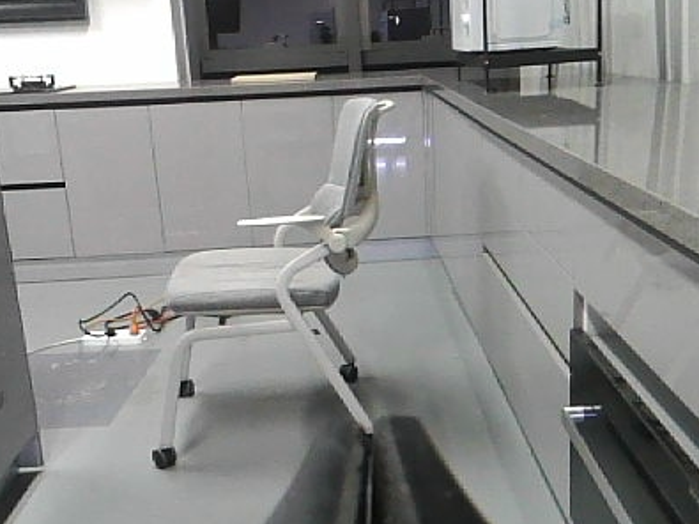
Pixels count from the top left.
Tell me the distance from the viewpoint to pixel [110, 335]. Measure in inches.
127
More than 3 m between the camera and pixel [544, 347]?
No
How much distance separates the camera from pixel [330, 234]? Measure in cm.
207
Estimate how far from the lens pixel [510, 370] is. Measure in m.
2.23
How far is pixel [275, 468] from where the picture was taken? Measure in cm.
217
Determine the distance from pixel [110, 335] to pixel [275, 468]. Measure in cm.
129
